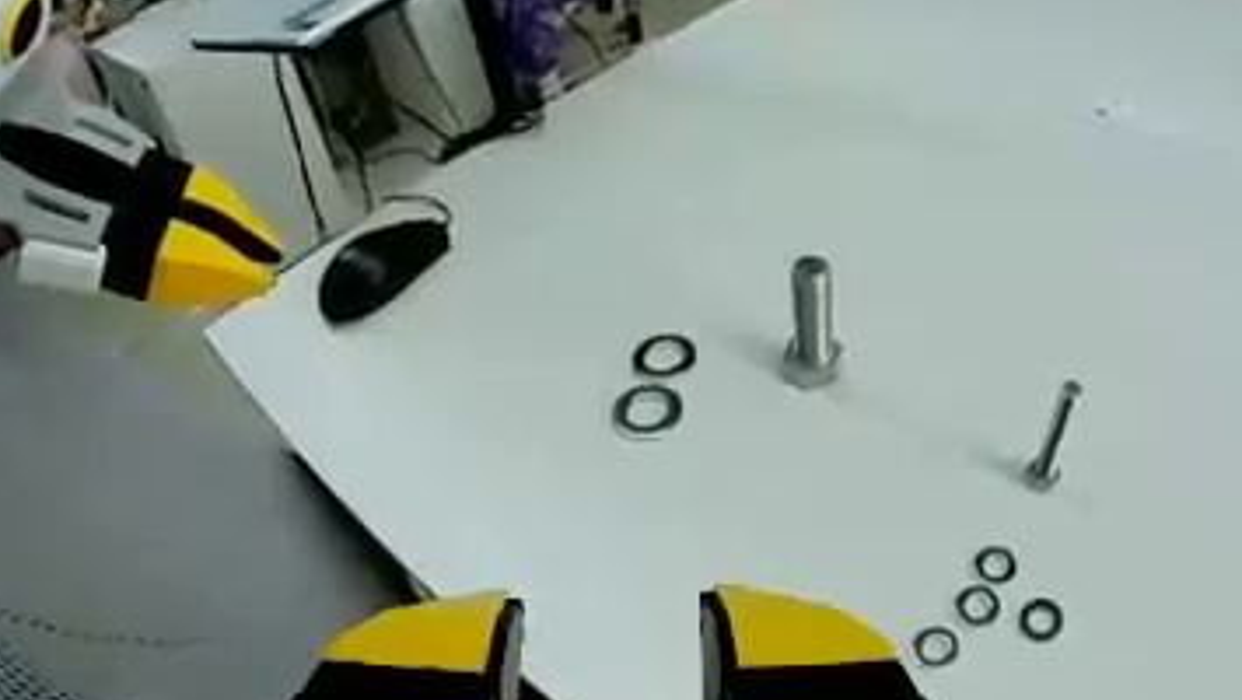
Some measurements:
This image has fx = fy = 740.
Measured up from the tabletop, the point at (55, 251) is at 21 cm.
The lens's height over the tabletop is 28 cm.
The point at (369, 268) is 2 cm above the tabletop.
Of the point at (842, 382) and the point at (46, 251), the point at (842, 382) is lower.
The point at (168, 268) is 18 cm above the tabletop.
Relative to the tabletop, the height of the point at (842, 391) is 0 cm.
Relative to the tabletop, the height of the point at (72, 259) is 20 cm.
